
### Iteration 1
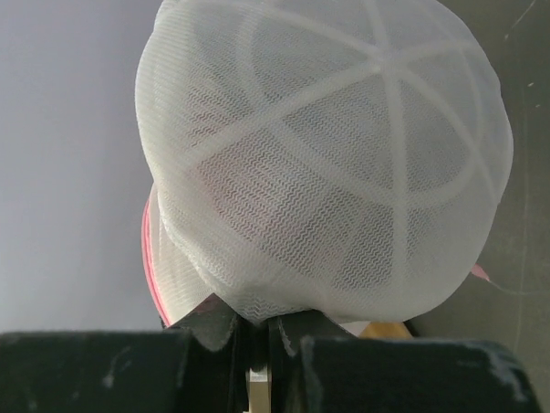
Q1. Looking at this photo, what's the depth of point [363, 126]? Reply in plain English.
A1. Relative to the camera, point [363, 126] sits at a depth of 3.7 inches.

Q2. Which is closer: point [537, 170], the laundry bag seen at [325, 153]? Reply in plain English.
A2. Of point [537, 170] and the laundry bag seen at [325, 153], the one in front from the camera's view is the laundry bag seen at [325, 153].

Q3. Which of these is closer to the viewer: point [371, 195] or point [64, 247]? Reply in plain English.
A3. For point [371, 195] versus point [64, 247], closer to the camera is point [371, 195].


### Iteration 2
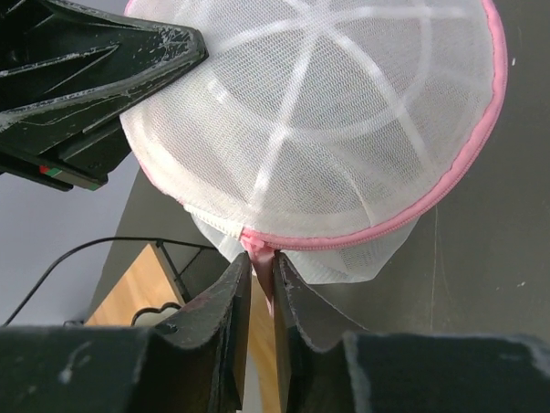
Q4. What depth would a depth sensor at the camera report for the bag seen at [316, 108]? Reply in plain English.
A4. Judging by eye, the bag seen at [316, 108] is 5.1 inches from the camera.

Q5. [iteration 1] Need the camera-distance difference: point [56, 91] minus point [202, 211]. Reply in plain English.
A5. The front-to-back separation from point [202, 211] back to point [56, 91] is 20.3 inches.


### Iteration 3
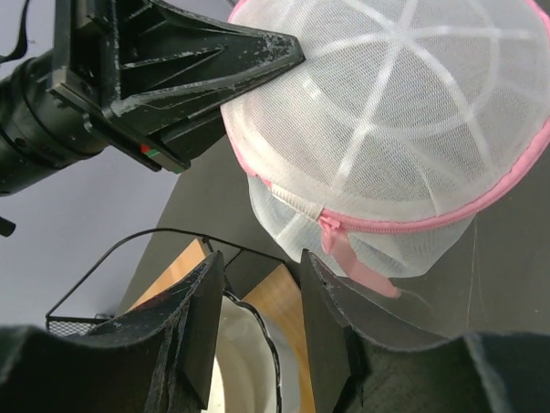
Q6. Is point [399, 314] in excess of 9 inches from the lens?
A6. Yep

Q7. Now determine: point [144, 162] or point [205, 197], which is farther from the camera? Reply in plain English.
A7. Of point [144, 162] and point [205, 197], the one farther from the camera is point [205, 197].


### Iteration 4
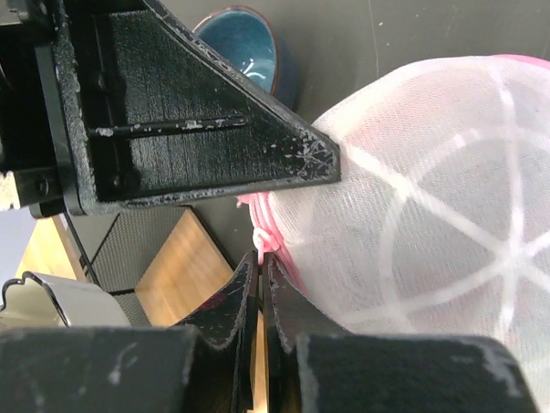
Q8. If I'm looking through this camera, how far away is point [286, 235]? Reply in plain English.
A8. From where the picture was taken, point [286, 235] is about 5.2 inches away.

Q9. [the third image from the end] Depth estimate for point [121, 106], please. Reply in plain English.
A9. The range from the camera to point [121, 106] is 5.3 inches.

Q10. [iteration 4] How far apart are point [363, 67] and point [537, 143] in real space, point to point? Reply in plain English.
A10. The Euclidean distance from point [363, 67] to point [537, 143] measures 8.7 inches.

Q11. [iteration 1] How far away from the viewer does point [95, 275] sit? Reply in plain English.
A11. Point [95, 275] has a depth from the camera of 29.7 inches.

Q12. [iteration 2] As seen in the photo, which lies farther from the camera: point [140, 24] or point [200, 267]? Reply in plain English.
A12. For point [140, 24] versus point [200, 267], the deeper object is point [200, 267].

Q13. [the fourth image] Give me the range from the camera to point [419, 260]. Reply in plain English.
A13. Point [419, 260] appears at a camera distance of 4.8 inches.

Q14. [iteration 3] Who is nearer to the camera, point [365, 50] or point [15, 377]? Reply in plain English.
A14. Looking at point [365, 50] and point [15, 377], what sits nearer the lens is point [15, 377].

